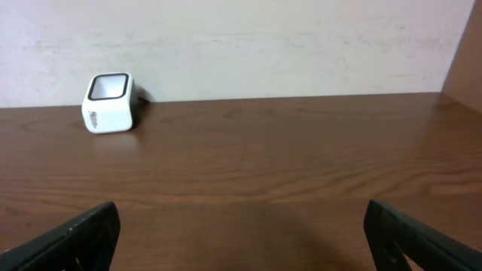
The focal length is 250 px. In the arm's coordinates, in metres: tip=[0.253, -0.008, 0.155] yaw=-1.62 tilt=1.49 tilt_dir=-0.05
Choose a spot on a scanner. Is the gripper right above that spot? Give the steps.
Scanner: pixel (109, 103)
Going straight down, the gripper lands: below the image
Error right in the image ≈ -0.249 m
Error up in the image ≈ 0.358 m
Image right, in the arm's axes = (cos(yaw), sin(yaw)) = (cos(-1.62), sin(-1.62)) = (-0.049, -0.999)
Image up, in the arm's axes = (-sin(yaw), cos(yaw)) = (0.999, -0.049)
Move = error right × image right + error up × image up = -0.249 × (-0.049, -0.999) + 0.358 × (0.999, -0.049) = (0.370, 0.231) m
Target = tip + move = (0.253, -0.008) + (0.370, 0.231) = (0.623, 0.223) m
Length of the move = √(0.370² + 0.231²) = 0.436 m
Lined up (within 0.02 m)? 0.436 ≥ 0.02, so no
